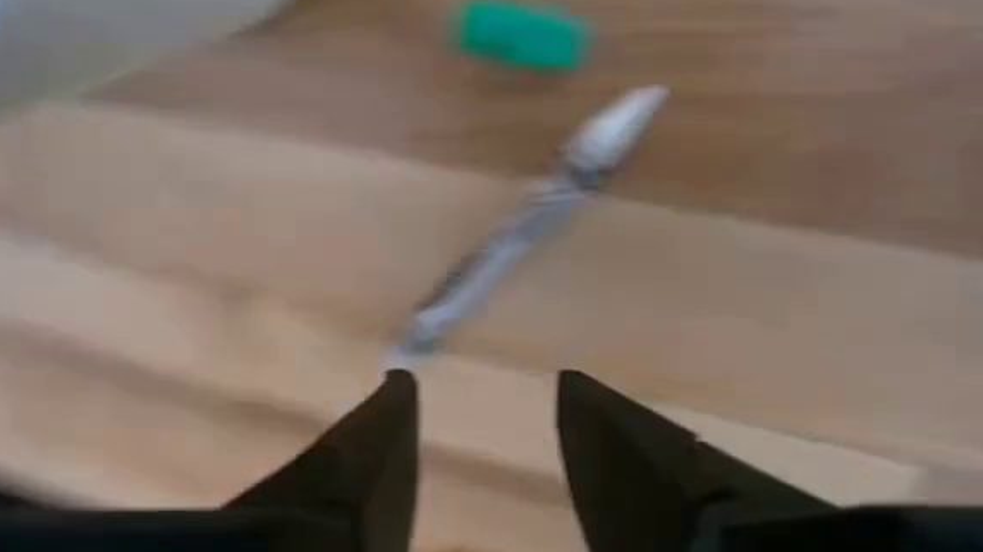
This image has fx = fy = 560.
How do I reposition the tool tip sideways and up or down so it's aimed at the grey-white crayon at (519, 229)?
Answer: Right 0.008 m / up 0.024 m
From this vantage point, how far off is the grey-white crayon at (519, 229)?
Answer: 0.135 m
